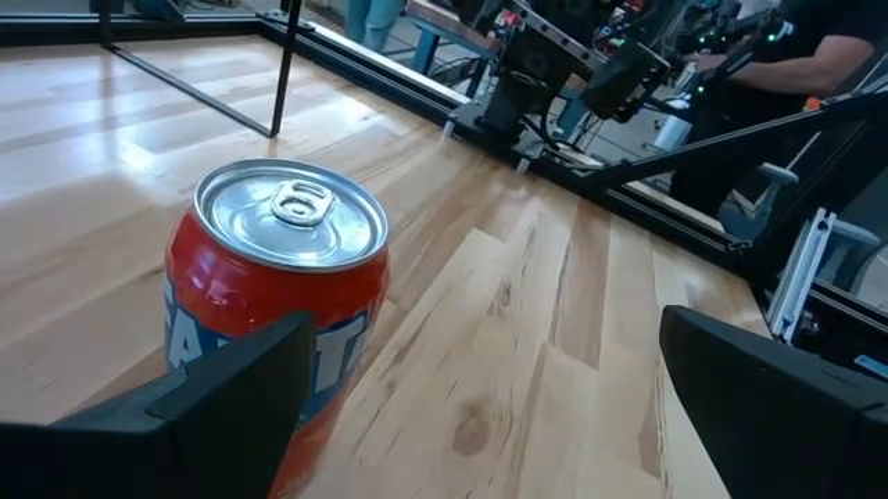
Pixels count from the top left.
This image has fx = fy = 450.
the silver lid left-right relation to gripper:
left
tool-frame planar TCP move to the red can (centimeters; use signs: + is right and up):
[-5.4, 1.6]
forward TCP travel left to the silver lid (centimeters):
2.8
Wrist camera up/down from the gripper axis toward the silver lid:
up
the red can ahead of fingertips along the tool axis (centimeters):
1.3
